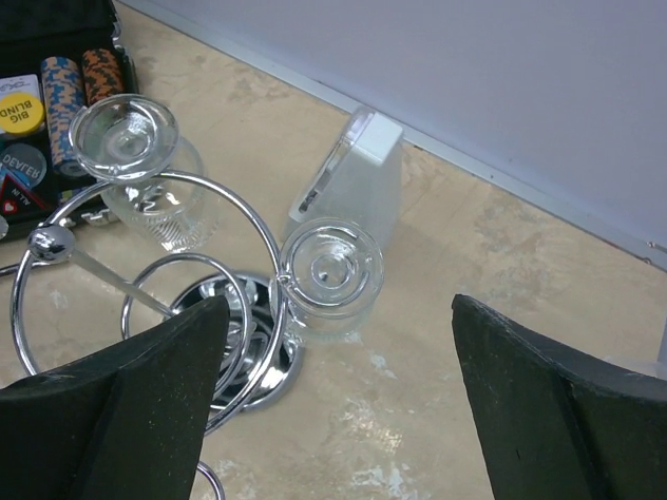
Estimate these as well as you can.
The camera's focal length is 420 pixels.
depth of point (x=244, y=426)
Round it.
0.41m
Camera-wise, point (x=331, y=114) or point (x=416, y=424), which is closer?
point (x=416, y=424)
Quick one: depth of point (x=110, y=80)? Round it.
0.47m
